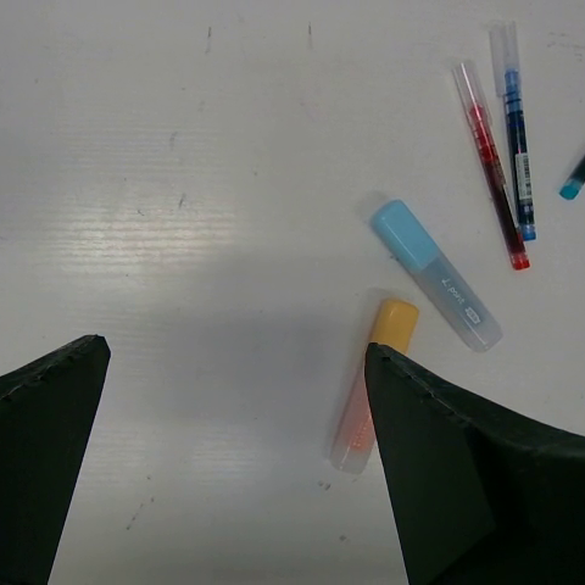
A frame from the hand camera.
To line the gripper up with the thin blue pen at 502,33, it needs to move seventeen centimetres right.
Ignoring sideways offset, the thin blue pen at 502,33 is ahead of the fingertips along the gripper's axis by twenty-five centimetres.
